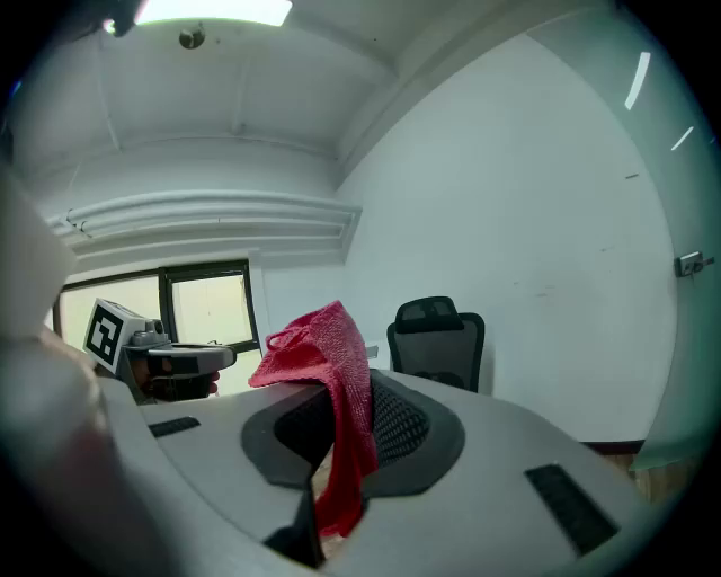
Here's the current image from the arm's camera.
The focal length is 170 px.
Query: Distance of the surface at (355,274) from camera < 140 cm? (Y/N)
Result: N.
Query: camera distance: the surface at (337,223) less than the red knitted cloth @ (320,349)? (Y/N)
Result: N.
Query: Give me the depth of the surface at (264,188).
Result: 151.7 cm.
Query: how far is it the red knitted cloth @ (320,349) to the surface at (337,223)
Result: 189.6 cm.
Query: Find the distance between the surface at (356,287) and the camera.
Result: 183.8 cm.
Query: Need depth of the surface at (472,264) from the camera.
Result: 89.5 cm.
